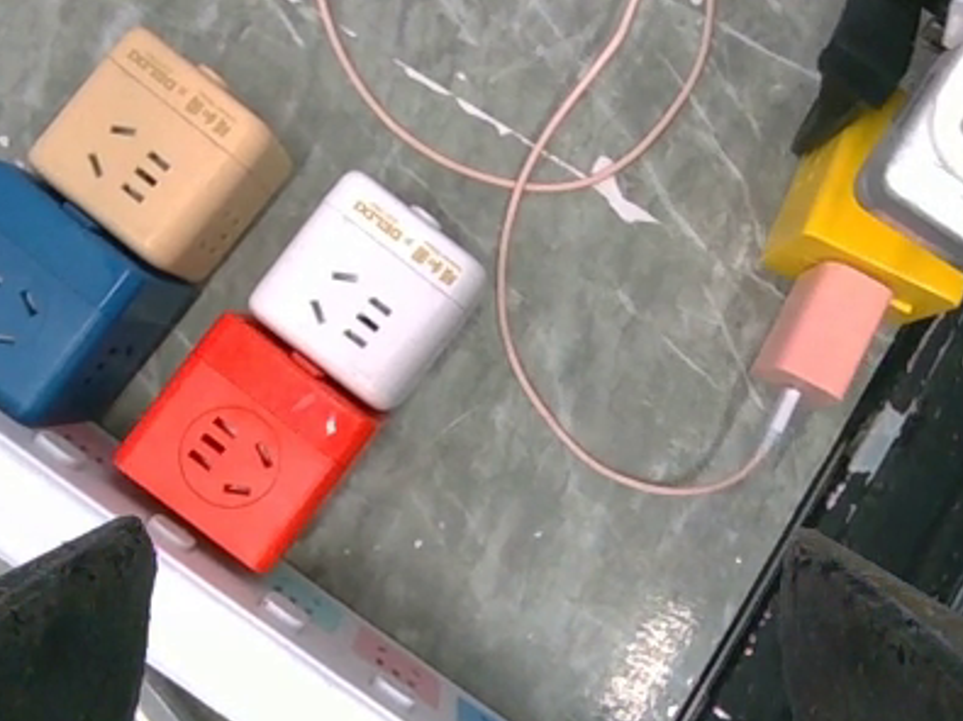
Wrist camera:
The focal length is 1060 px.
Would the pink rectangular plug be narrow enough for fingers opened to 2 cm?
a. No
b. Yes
a.

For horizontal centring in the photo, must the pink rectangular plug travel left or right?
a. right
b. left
b.

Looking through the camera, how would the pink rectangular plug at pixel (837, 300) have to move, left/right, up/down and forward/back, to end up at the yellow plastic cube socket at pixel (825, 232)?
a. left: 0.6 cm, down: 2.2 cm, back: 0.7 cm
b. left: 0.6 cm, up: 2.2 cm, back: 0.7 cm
b.

